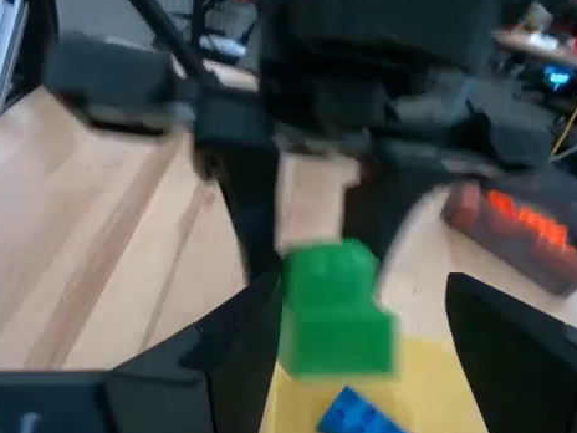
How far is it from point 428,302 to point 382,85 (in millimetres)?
294

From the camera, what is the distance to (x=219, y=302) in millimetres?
334

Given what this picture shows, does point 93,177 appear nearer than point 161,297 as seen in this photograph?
No

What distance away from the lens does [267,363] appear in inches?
3.50

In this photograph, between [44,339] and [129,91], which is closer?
[129,91]

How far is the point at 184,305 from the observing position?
1.068 feet

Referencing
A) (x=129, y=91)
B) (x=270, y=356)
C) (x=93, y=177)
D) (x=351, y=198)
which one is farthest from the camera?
(x=93, y=177)

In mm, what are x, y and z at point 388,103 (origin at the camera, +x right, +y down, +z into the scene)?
(37, -41, 145)

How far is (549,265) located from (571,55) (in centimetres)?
213.7

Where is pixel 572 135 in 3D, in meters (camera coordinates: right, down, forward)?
(2.031, -0.584, 2.692)

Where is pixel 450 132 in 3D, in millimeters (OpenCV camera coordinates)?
(67, -35, 161)

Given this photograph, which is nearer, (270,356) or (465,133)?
(270,356)

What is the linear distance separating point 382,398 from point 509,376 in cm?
24.9

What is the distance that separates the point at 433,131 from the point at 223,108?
0.273 feet

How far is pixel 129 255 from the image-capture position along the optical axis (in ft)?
1.153

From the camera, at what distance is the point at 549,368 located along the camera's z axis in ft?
0.199

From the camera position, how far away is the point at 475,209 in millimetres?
455

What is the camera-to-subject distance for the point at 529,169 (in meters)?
0.153

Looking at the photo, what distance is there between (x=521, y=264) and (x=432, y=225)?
0.109 metres

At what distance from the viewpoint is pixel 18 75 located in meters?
0.493

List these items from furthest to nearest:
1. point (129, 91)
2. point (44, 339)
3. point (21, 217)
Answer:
point (21, 217) → point (44, 339) → point (129, 91)

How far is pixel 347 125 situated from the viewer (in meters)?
0.143

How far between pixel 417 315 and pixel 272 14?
30.5cm
